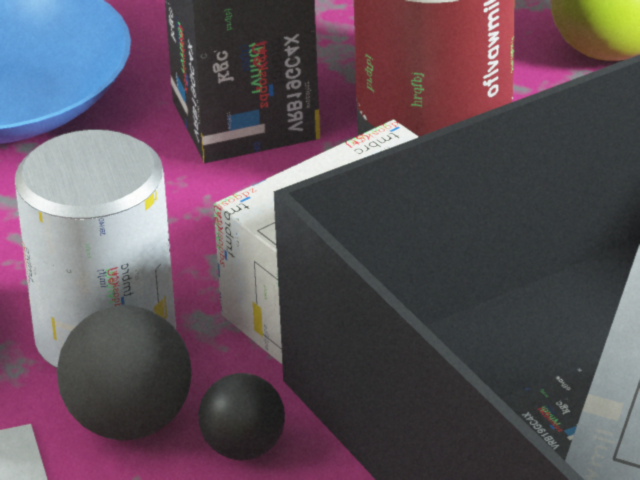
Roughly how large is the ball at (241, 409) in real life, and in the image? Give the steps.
True size ≈ 4.2 cm
Edge pixels: (241, 373), (241, 459)
Apparent size = 459 − 373 = 86 px
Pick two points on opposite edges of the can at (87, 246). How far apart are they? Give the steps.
True size ≈ 7.3 cm
Edge pixels: (24, 254), (168, 236)
Apparent size = √((168 − 24)² + (254 − 236)²) = 145 px
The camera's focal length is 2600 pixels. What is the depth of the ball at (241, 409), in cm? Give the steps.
Distance = focal length × true size ÷ apparent size = 2600 × 4.2 ÷ 86 = 127.0 cm
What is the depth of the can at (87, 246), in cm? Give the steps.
Distance = focal length × true size ÷ apparent size = 2600 × 7.3 ÷ 145 = 130.9 cm
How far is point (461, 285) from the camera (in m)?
1.36
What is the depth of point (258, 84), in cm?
147.1
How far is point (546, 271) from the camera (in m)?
1.39
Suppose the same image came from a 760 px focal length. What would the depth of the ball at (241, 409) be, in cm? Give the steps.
Distance = focal length × true size ÷ apparent size = 760 × 4.2 ÷ 86 = 37.1 cm
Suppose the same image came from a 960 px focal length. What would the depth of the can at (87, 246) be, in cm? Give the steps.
Distance = focal length × true size ÷ apparent size = 960 × 7.3 ÷ 145 = 48.3 cm
